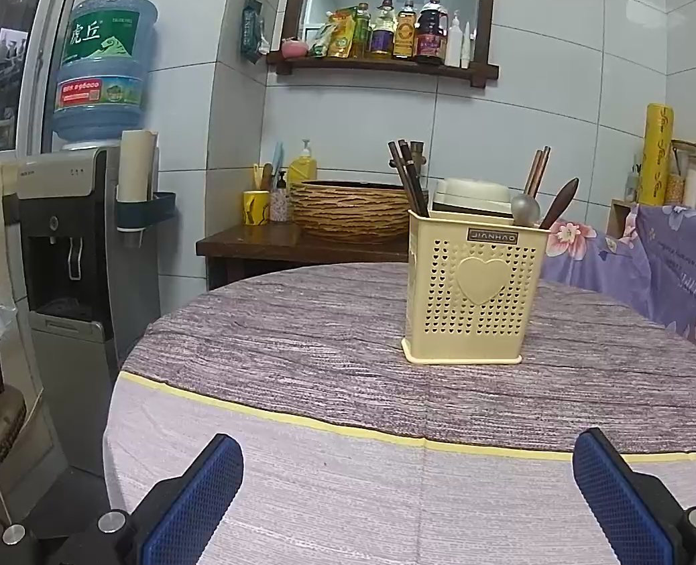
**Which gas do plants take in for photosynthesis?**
Carbon dioxide

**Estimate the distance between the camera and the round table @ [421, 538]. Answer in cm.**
20.6 cm

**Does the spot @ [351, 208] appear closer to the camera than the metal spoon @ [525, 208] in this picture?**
no

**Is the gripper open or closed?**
The gripper is open.

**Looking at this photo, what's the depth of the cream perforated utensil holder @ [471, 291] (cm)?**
40.3 cm

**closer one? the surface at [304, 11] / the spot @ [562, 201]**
the spot @ [562, 201]

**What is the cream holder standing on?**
A table covered with a cloth

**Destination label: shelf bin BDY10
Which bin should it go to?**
It should go to shelf bin BDY10.

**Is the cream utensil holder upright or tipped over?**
Upright

